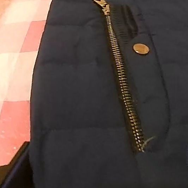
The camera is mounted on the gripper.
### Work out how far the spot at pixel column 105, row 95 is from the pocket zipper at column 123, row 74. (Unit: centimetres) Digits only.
2.2

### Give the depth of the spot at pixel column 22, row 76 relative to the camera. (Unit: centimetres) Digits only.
16.4

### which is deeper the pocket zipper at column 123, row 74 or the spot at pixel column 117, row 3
spot at pixel column 117, row 3

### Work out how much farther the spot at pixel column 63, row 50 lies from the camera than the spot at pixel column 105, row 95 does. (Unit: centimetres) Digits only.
2.6

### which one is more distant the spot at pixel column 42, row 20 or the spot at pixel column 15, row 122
spot at pixel column 42, row 20

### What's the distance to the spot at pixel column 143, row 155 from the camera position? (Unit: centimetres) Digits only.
11.4

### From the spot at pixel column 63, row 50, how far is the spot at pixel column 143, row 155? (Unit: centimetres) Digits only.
9.9

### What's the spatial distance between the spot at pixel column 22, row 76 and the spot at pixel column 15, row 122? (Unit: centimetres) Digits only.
4.0

